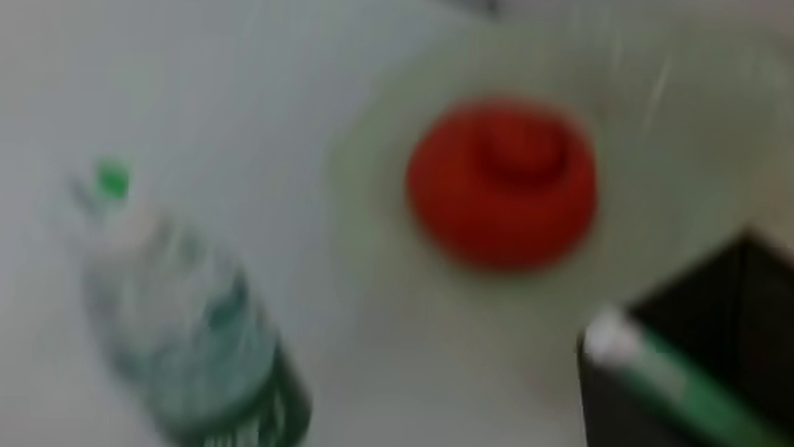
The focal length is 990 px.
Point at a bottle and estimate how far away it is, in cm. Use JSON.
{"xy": [183, 329], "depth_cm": 32.4}
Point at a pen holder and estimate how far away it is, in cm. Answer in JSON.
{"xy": [747, 315], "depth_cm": 35.5}
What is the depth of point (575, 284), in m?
0.44
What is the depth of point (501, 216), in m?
0.43
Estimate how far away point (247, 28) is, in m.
0.64
